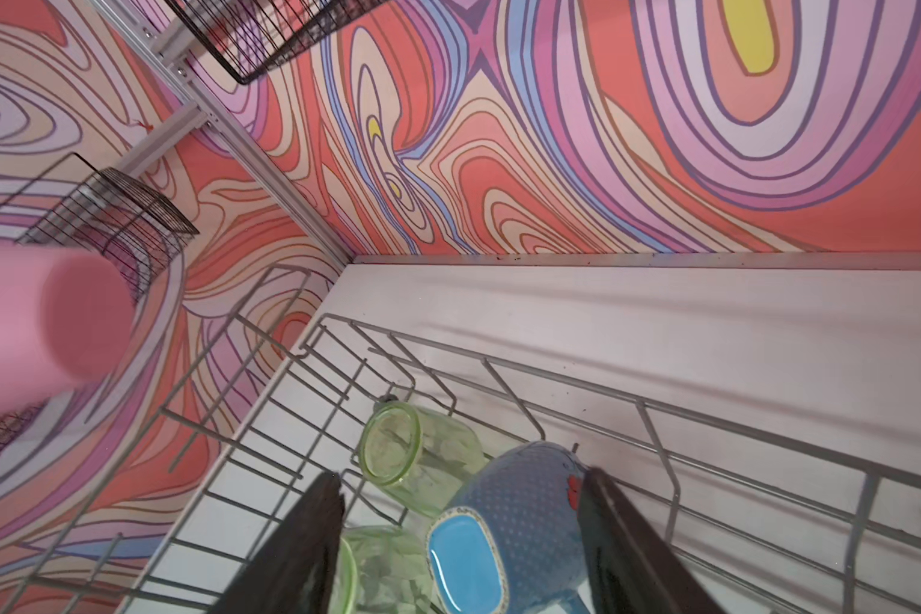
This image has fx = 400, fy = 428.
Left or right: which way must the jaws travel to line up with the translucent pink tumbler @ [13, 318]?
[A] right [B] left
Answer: [B] left
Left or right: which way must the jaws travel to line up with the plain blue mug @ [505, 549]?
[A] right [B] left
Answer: [A] right
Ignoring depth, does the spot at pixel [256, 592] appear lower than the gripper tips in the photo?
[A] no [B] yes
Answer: [B] yes
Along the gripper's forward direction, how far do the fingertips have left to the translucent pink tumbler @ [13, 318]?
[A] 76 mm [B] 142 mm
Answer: [A] 76 mm
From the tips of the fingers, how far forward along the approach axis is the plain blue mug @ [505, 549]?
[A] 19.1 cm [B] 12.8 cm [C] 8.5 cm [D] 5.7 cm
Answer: [D] 5.7 cm
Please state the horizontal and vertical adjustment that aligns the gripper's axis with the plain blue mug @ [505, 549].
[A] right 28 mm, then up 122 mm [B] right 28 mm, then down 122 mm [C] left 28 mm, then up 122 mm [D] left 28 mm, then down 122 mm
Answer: [B] right 28 mm, then down 122 mm
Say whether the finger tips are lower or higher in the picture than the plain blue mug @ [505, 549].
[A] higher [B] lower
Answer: [A] higher
